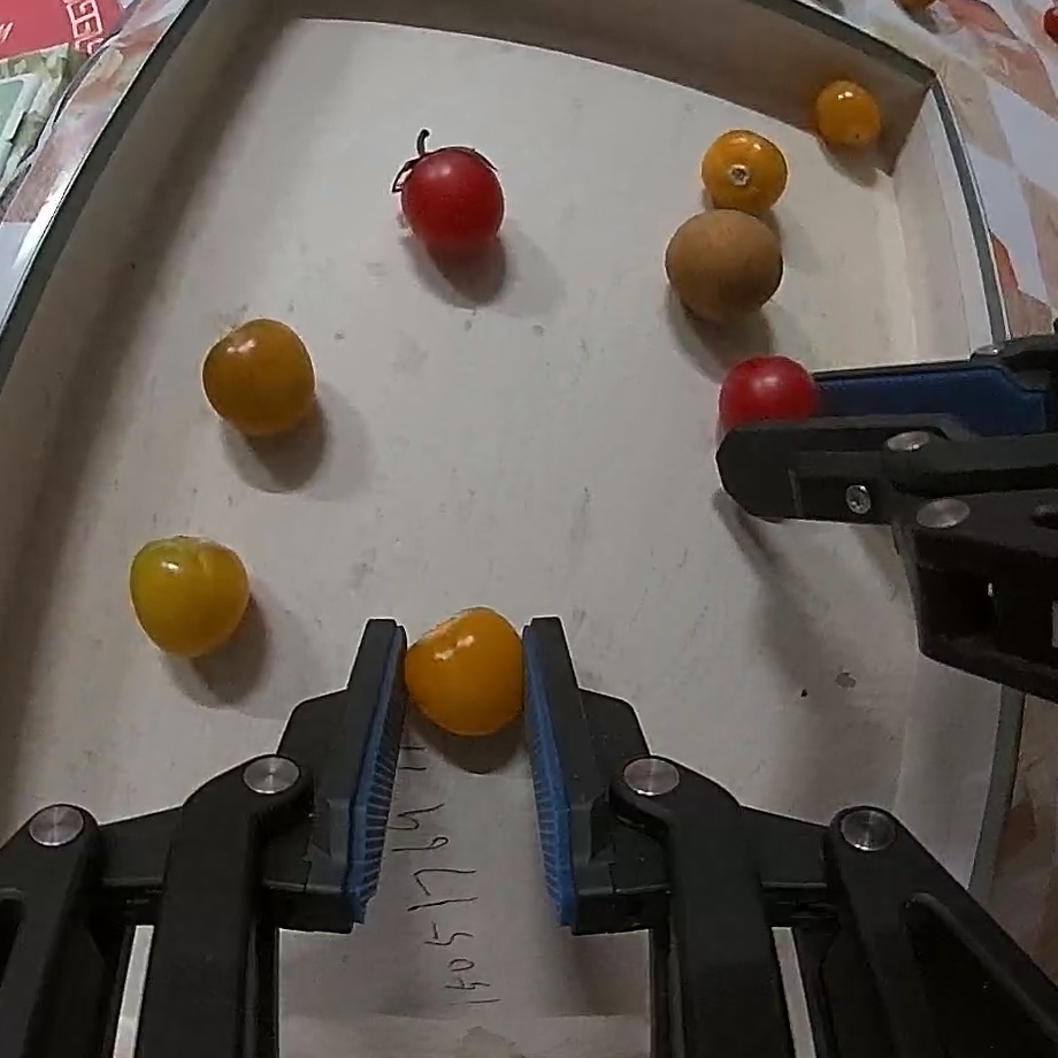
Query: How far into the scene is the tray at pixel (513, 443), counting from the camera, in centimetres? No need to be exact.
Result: 14 cm
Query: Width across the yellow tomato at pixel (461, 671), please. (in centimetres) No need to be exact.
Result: 2 cm
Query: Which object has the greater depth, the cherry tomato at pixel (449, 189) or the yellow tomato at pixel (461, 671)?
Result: the cherry tomato
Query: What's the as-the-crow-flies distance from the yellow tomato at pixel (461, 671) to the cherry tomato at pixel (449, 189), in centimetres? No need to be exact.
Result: 9 cm
